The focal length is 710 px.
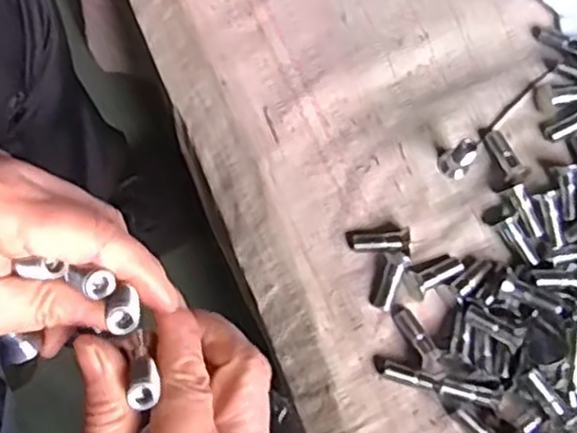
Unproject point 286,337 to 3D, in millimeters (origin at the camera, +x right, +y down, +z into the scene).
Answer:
(-2, 76, 446)

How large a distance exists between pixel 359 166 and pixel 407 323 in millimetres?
106

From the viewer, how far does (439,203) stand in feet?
1.51

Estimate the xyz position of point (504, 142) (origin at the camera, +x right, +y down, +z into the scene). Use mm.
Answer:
(141, -48, 466)

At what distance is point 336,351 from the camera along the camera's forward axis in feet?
1.41

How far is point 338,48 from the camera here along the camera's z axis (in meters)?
0.49

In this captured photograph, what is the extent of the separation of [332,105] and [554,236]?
166 mm

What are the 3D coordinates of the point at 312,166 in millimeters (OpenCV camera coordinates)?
(16, -32, 463)

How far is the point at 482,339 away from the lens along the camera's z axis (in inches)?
16.93

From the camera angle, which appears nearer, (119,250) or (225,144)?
(119,250)

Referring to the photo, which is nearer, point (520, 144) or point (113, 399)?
point (113, 399)

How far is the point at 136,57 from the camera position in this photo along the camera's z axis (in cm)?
73.0

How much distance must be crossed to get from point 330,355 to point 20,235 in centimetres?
24.0

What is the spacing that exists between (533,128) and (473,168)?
0.05 metres

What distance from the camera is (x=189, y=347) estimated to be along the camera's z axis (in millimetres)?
264

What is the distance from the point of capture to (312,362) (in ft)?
1.43

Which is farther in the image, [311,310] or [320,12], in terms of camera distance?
[320,12]

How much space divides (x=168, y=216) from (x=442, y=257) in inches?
12.18

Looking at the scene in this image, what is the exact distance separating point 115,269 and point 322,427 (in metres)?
0.23

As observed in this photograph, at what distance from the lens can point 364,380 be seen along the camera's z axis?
0.43m

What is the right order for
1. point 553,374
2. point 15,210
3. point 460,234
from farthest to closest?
point 460,234
point 553,374
point 15,210

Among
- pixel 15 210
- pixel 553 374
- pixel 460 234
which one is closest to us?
pixel 15 210

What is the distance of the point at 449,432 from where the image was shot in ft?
1.37
